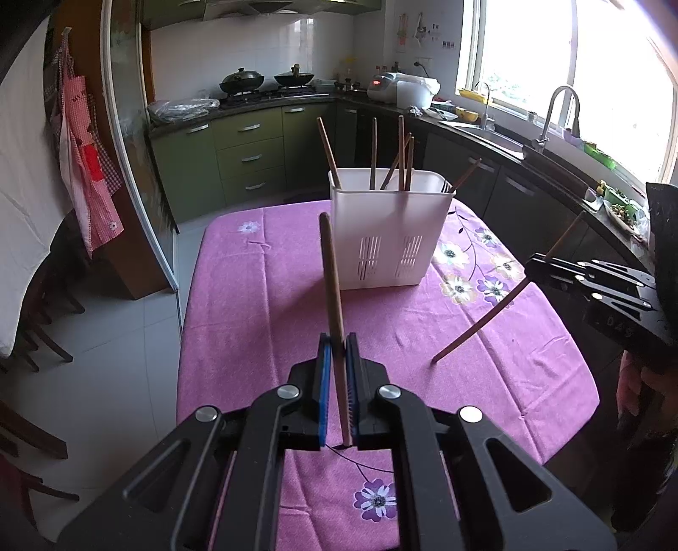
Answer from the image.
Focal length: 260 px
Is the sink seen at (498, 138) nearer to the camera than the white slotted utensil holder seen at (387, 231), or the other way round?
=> The white slotted utensil holder.
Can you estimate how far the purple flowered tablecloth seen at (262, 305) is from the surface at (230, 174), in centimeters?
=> 158.6 cm.
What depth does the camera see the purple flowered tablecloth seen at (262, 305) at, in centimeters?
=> 35.1 cm.
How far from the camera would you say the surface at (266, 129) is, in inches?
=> 58.7 in.
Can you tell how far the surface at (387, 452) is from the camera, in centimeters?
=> 22.1 cm.
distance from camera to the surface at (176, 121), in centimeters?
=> 119.3 cm.
